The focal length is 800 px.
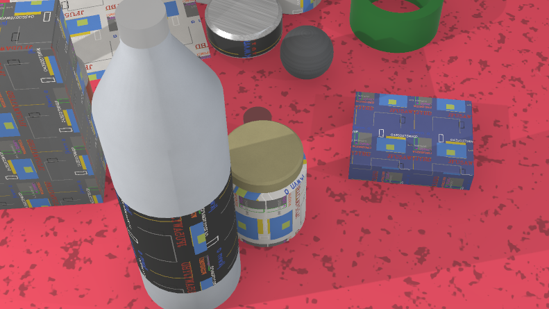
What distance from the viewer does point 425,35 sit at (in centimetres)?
86.8

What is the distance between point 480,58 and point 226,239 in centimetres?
39.3

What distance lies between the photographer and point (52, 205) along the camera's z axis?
760 mm

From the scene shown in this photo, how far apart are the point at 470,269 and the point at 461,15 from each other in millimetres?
330

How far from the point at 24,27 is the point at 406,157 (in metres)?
0.362

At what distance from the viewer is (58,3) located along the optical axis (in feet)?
2.059

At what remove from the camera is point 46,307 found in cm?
69.8

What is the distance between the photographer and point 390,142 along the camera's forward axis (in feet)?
2.520

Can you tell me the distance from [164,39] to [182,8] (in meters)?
0.459

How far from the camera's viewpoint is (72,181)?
2.400 ft

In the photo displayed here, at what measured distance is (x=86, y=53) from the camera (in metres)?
0.882

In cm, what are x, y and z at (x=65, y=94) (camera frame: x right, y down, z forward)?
(-16.6, -4.8, 63.7)

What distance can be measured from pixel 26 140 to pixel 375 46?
0.392m

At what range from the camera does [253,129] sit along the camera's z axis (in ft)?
2.246

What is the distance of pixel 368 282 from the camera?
0.707 m

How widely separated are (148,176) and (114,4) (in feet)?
1.495

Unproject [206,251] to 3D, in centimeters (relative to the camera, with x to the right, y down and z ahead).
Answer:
(-5.2, 7.4, 61.7)

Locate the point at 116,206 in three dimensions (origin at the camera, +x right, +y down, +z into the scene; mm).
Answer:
(-150, 49, 760)
